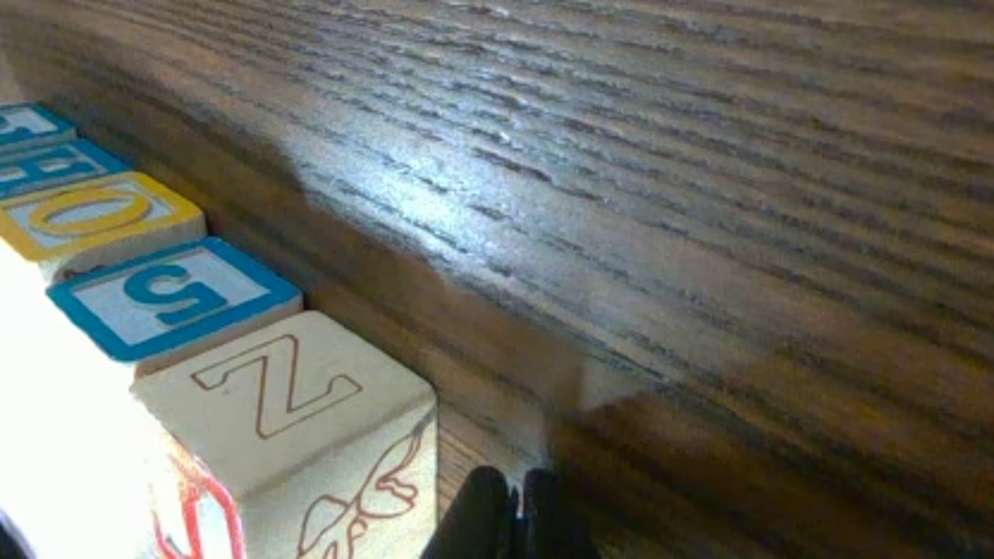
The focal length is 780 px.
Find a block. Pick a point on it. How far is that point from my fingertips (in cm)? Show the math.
Where the fingertips would meet: pixel (507, 506), depth ≈ 9.5 cm
Block: pixel (295, 455), depth ≈ 9.2 cm
Ahead = object depth - fingertip depth = 9.2 - 9.5 = -0.3 cm
Right of the fingertips ≈ -2.5 cm
Down from the fingertips ≈ -0.7 cm
Total distance = sqrt(ahead^2 + right^2 + down^2) = sqrt((-0.3)^2 + (-2.5)^2 + (-0.7)^2) = 2.6 cm
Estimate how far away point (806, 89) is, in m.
0.061
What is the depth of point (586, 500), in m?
0.092
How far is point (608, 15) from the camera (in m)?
0.072
